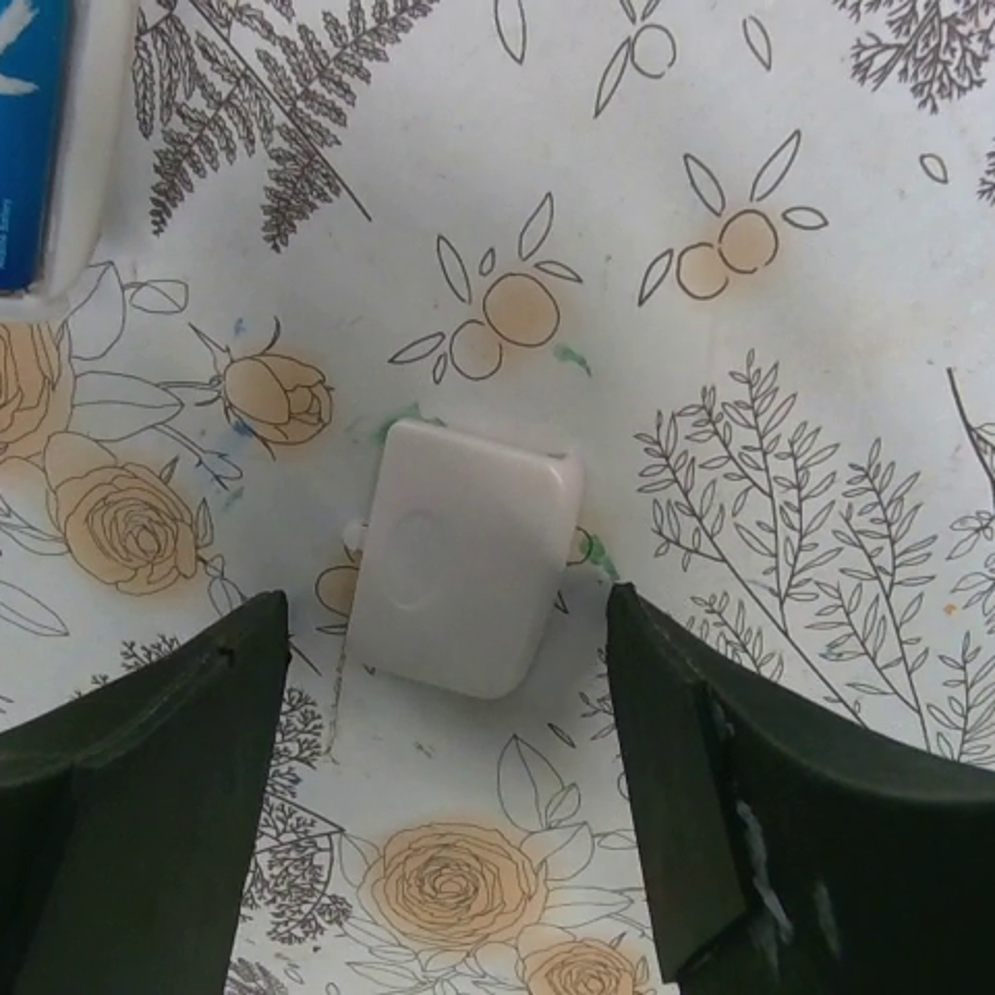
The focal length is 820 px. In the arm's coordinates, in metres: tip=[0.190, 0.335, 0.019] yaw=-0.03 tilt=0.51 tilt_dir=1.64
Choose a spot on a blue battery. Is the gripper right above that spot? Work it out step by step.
Blue battery: pixel (13, 40)
Where the gripper would land: (447, 611)
Error right in the image ≈ -0.044 m
Error up in the image ≈ 0.087 m
Image right, in the arm's axes = (cos(yaw), sin(yaw)) = (cos(-0.03), sin(-0.03)) = (1.000, -0.030)
Image up, in the arm's axes = (-sin(yaw), cos(yaw)) = (0.030, 1.000)
Move = error right × image right + error up × image up = -0.044 × (1.000, -0.030) + 0.087 × (0.030, 1.000) = (-0.041, 0.088) m
Target = tip + move = (0.190, 0.335) + (-0.041, 0.088) = (0.149, 0.423) m
Distance to move = √((-0.041)² + 0.088²) = 0.097 m
Lined up (within 0.02 m)? 0.097 ≥ 0.02, so no
